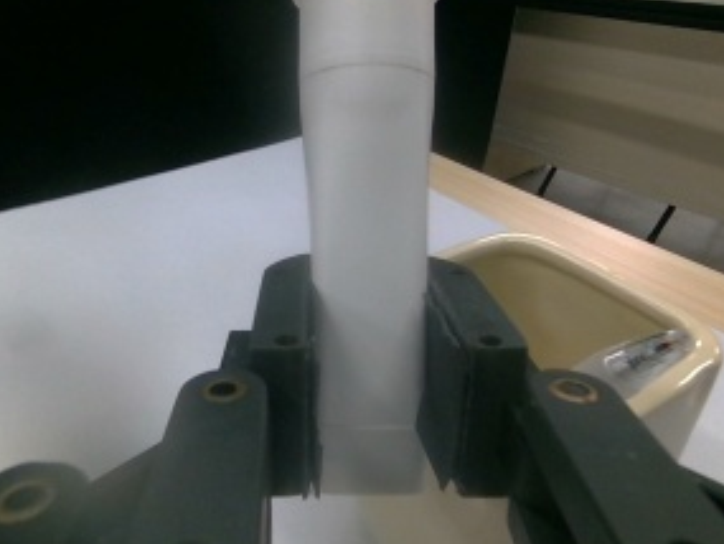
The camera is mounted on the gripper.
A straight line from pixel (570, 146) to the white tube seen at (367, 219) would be 1626 mm long.
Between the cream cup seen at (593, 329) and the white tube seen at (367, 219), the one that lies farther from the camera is the cream cup.
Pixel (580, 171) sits 1583 mm from the camera.
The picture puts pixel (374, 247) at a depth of 91 mm.
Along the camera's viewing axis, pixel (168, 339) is 316 mm out.
